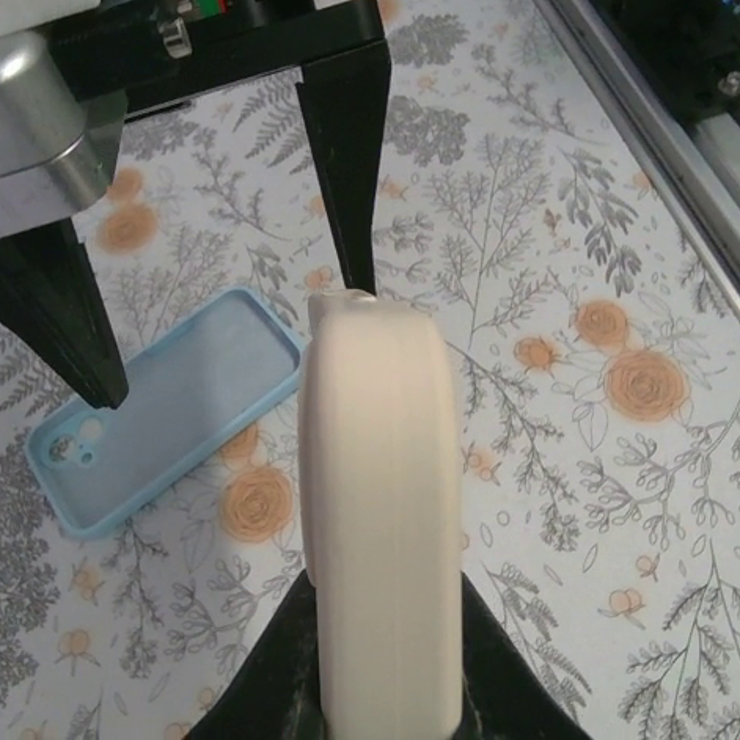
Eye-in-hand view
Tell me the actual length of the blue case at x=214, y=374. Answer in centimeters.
15.3
